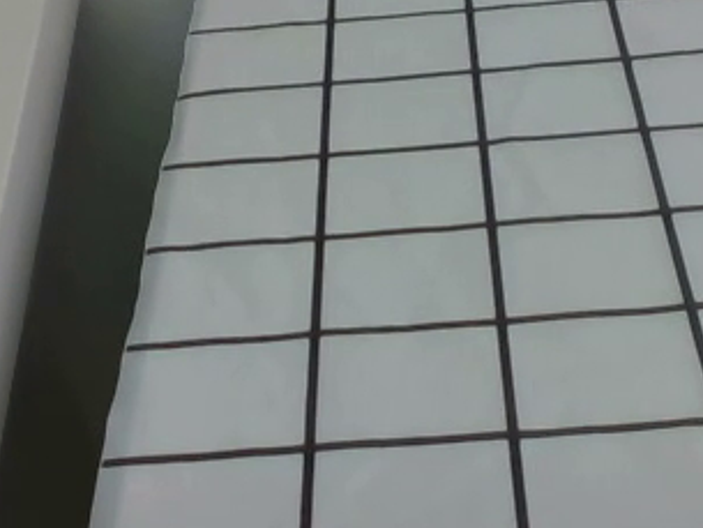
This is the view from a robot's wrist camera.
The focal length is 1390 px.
measured depth of pixel (164, 499): 331mm
measured depth of the cloth at (593, 277): 376mm
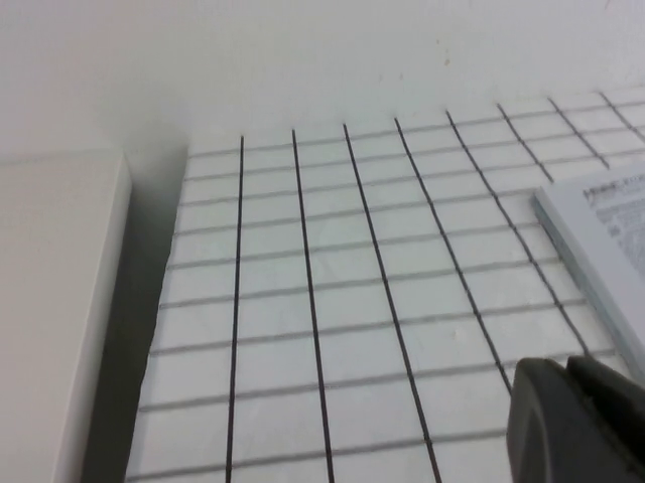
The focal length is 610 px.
measured depth of the pale block at (60, 302): 416mm
measured depth of pixel (603, 202): 448mm
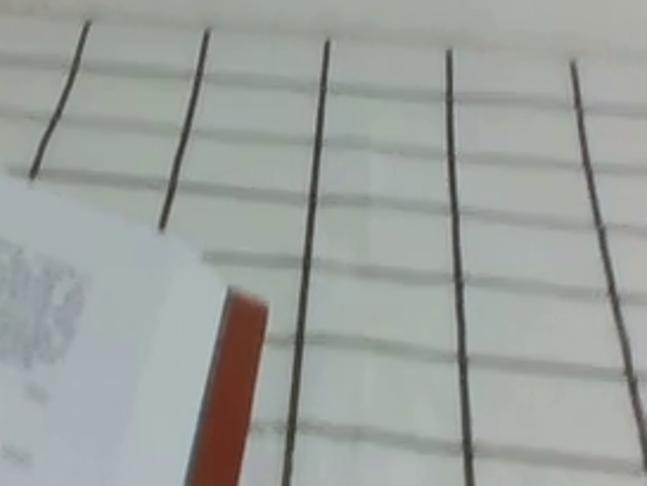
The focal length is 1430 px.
measured depth of pixel (328, 186): 502mm
measured depth of pixel (221, 342): 406mm
